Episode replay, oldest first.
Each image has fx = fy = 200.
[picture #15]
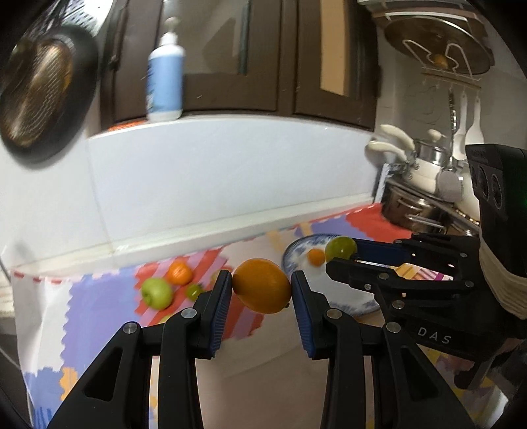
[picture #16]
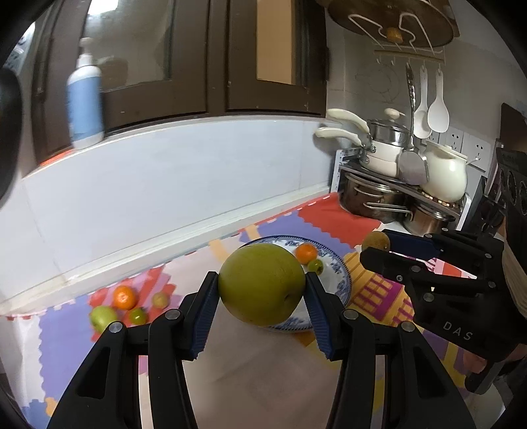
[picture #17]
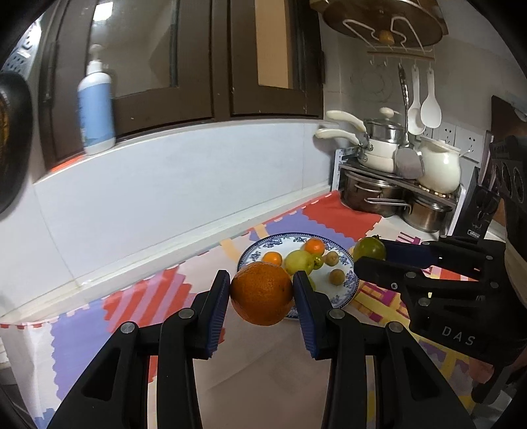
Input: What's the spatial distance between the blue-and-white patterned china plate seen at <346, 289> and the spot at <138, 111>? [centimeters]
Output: 48.2 centimetres.
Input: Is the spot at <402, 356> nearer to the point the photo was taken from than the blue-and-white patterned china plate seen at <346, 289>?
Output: Yes.
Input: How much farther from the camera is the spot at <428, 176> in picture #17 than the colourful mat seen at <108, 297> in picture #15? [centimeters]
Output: 11.0 centimetres.
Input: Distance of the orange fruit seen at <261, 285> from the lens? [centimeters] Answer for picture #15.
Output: 10.9 centimetres.
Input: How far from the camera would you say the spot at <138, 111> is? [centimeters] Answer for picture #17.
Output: 27.9 centimetres.
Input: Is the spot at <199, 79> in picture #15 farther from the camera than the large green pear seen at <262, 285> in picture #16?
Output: Yes.
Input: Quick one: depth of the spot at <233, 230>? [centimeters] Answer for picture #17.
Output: 43.1 centimetres.
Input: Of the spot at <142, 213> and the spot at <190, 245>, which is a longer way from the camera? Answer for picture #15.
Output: The spot at <190, 245>.
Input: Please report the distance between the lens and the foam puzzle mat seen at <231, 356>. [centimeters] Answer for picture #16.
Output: 21.7 centimetres.
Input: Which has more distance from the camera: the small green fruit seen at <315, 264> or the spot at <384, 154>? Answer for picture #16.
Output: The spot at <384, 154>.
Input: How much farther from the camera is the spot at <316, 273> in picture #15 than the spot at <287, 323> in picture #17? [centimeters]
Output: 7.8 centimetres.
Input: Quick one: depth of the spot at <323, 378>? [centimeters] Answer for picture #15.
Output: 18.1 centimetres.
